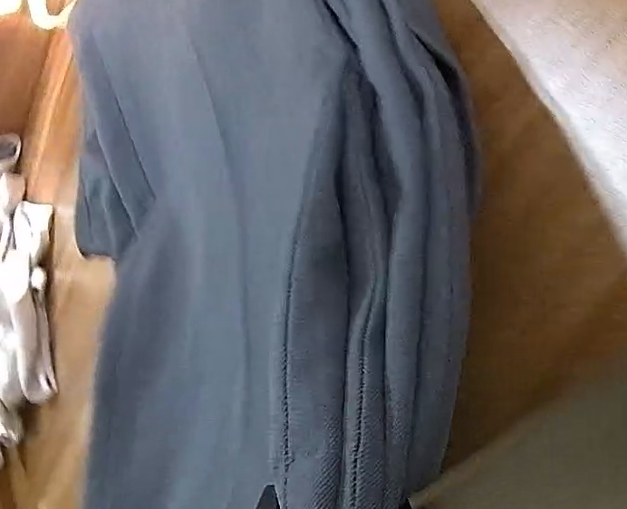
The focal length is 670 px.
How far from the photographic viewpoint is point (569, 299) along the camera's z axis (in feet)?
0.619

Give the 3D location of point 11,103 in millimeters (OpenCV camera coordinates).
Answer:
(-354, -185, 721)

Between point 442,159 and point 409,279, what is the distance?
1.35 inches

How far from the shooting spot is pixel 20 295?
606 millimetres

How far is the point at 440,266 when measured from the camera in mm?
154

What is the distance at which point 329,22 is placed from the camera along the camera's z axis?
0.678 ft

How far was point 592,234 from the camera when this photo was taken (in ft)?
0.599

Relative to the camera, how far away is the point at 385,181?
16.9 cm

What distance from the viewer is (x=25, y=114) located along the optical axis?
2.414 feet

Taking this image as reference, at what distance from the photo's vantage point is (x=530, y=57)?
0.199 meters

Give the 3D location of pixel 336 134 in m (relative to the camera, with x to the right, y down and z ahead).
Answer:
(0.006, -0.031, 0.172)

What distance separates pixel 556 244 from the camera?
0.193m

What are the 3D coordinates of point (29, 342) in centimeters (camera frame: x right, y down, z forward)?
(-27.9, 8.1, 61.0)
